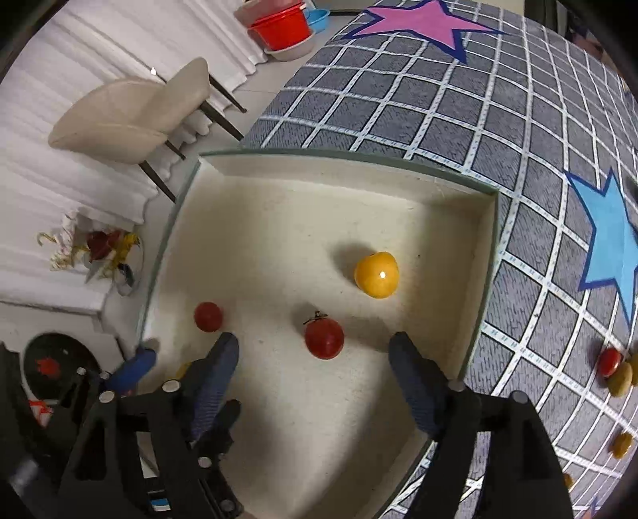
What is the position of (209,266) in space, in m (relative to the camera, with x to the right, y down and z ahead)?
(-0.081, -0.004, 0.179)

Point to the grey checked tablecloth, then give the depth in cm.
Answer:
[399, 100], 15.1 cm

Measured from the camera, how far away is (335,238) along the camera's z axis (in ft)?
0.480

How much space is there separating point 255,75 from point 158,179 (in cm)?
90.9

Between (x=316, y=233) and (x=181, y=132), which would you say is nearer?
(x=316, y=233)

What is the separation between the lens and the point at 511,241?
0.108 m

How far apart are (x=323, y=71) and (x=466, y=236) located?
0.206 metres

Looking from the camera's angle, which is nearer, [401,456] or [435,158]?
[401,456]

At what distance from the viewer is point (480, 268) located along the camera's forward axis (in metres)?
0.103

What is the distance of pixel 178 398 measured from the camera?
67 mm

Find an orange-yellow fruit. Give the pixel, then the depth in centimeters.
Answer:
[377,274], 11.3 centimeters

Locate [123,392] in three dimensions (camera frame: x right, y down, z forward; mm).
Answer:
(-140, 89, 124)

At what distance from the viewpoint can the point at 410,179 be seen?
0.116m

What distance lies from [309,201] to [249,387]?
13.0 centimetres

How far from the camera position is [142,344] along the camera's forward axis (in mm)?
159

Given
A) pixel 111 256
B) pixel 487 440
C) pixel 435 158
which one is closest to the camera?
pixel 487 440

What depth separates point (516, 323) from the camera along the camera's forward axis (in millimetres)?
100

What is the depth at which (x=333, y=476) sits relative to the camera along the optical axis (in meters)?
0.116

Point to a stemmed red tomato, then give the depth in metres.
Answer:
(324, 337), 0.117 metres

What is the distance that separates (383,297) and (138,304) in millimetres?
1383
